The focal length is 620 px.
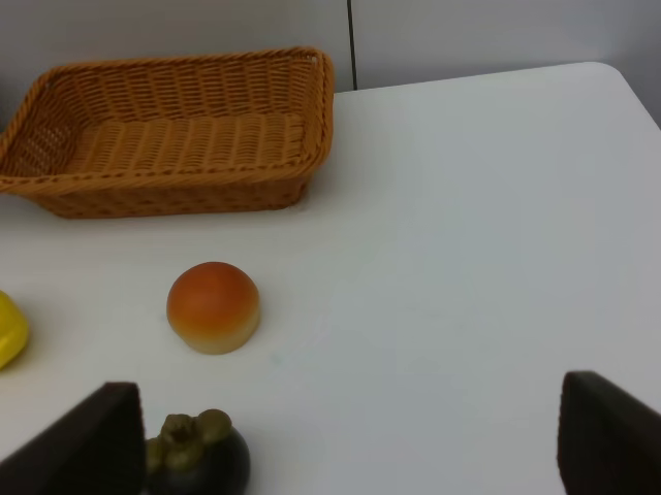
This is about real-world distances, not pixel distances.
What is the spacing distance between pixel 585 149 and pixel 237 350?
0.366 metres

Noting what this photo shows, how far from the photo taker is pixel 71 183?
509mm

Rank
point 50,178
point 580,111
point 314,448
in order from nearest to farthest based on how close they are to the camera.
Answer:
point 314,448
point 50,178
point 580,111

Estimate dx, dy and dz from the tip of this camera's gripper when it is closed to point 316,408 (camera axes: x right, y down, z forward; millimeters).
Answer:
(-13, 75, 300)

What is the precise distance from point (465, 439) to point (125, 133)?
0.481 meters

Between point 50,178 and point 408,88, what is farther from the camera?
point 408,88

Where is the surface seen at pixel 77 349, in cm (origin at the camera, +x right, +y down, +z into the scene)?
(-19.0, 7.4, 47.5)

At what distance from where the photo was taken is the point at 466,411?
40.8cm

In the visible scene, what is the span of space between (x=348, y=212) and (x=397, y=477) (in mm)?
242

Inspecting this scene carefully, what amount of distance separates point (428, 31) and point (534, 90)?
0.131m

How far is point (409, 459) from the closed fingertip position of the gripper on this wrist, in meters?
0.290

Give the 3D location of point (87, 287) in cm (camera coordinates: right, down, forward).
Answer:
(-20.0, 2.9, 51.8)

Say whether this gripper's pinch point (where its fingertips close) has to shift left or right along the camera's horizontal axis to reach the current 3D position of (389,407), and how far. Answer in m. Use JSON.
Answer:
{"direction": "right", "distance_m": 0.036}

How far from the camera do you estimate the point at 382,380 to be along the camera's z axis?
0.430 meters

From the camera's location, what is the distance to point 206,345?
0.442 m

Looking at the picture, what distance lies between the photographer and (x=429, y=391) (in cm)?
42.0

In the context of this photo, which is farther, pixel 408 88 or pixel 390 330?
pixel 408 88

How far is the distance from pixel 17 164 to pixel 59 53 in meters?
0.195

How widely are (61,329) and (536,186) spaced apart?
41.3 cm

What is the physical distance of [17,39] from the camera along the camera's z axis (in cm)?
68.3

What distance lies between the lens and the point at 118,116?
2.250 ft

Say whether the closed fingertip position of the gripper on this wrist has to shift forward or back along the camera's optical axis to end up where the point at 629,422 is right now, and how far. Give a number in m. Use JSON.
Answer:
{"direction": "back", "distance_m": 0.025}

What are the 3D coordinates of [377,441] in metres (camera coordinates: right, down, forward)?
(0.031, 0.122, 0.399)

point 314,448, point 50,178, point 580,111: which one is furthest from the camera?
point 580,111

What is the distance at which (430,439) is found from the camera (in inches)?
15.62

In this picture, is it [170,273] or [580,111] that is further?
[580,111]

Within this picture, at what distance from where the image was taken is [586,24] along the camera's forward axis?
2.207 ft
